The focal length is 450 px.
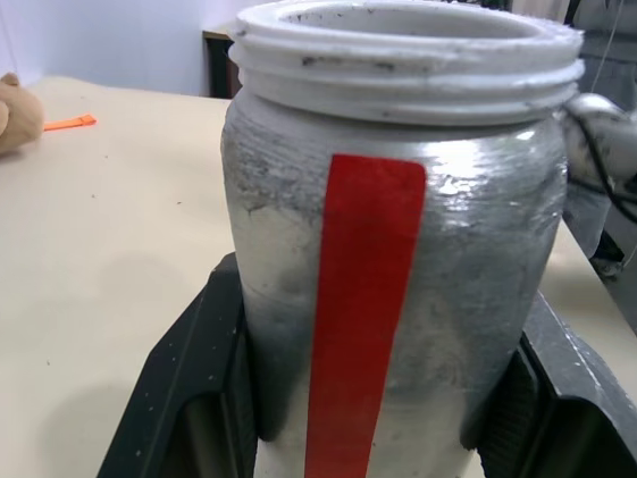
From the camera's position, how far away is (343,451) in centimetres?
6.6

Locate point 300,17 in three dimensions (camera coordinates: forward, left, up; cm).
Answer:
(7.0, 0.3, 3.5)

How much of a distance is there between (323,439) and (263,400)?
0.036ft

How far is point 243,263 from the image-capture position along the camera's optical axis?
63 millimetres

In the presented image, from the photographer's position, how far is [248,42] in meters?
0.056

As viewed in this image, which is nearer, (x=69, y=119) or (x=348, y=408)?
(x=348, y=408)

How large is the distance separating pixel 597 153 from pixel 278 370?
1.108ft

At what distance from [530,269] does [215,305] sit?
0.046 m

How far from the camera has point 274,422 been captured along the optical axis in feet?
0.231

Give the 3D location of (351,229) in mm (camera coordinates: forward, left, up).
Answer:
(54, -4, 1)

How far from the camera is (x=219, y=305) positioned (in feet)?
0.228

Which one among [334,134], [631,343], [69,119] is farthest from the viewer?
[69,119]

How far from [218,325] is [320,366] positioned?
0.67 inches

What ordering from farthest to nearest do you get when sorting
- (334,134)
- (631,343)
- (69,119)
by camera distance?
(69,119), (631,343), (334,134)

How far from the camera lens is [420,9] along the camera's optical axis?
0.073m

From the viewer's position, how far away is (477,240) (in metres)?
0.053

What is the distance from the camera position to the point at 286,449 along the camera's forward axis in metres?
0.071

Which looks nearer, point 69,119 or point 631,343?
point 631,343

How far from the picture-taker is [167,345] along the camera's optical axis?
65 millimetres

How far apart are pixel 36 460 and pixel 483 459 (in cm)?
20.4

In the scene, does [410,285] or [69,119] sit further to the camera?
[69,119]

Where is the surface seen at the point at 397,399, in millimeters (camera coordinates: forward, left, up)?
(60, -11, -22)
